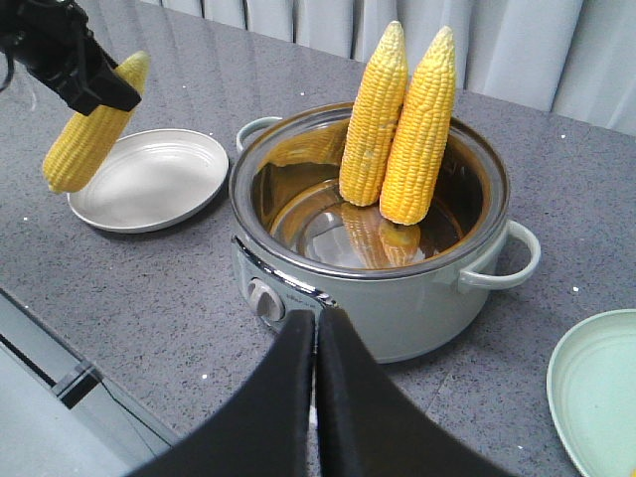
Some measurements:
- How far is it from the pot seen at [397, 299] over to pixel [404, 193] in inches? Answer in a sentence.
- Pixel [404, 193] lies at a distance from the pot seen at [397, 299] of about 5.3 in.
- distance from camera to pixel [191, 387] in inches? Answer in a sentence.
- From the viewpoint of this photo, pixel [191, 387] is 17.1 in away.
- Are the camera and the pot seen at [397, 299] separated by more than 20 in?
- No
